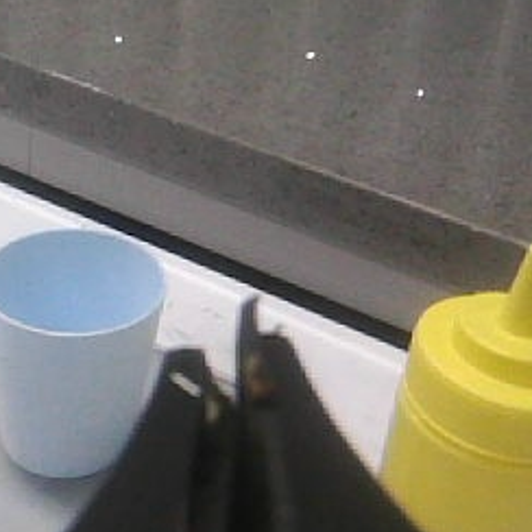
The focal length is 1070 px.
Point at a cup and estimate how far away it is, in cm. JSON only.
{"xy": [75, 297], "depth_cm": 46.0}
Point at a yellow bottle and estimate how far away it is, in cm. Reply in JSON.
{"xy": [502, 391], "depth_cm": 33.3}
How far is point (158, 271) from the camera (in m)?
0.437
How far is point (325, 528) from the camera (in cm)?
7.7
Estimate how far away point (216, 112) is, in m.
0.661
